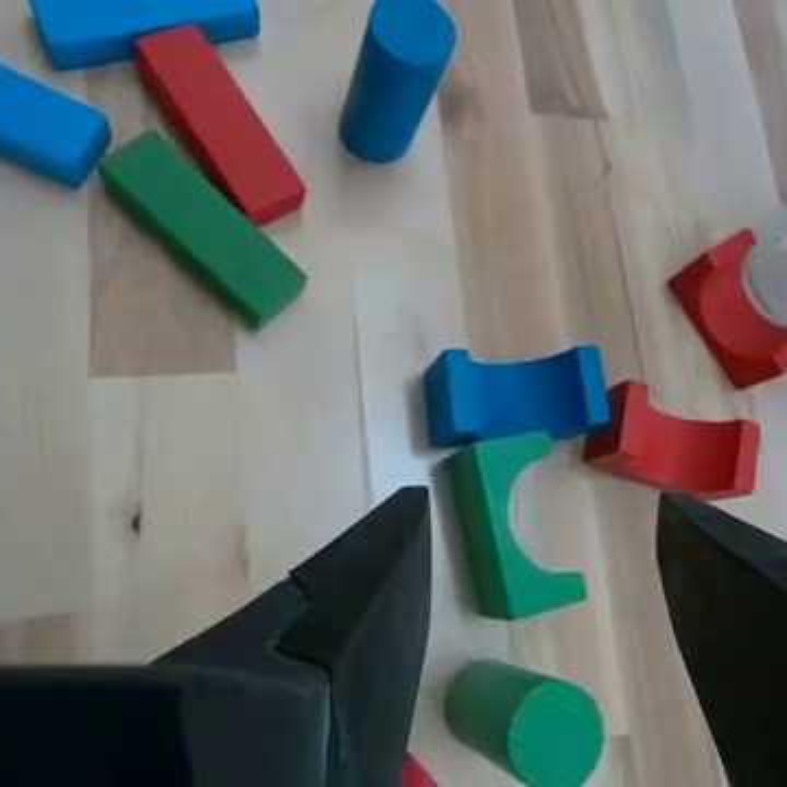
Would a block dropped immediately to the image-left of the red arched block @ <761, 348> crowd the space between the red arched block @ <761, 348> and the green cylinder @ <519, 711>?

yes

With y pointing up, when moving the mouse from the green cylinder @ <519, 711> to the arched green block @ <523, 591>, is the vertical offset negative or positive?

positive

A cursor meant for the blue arched block @ <495, 401> was placed on the red arched block @ <761, 348> by mistake. Which direction, as seen in this photo, corrects it: right or left?

left

Reading the image line by line, starting at the top like a page of text, which of the arched green block @ <523, 591> or the green cylinder @ <519, 711> comes later?

the green cylinder

When rendering a z-buffer whose values increase with distance from the camera, which has the larger value, the green cylinder @ <519, 711> or the red arched block @ <761, 348>?

the red arched block

Which of the red arched block @ <761, 348> or the green cylinder @ <519, 711> could a straight wire from the camera reach only using the longer length?

the red arched block

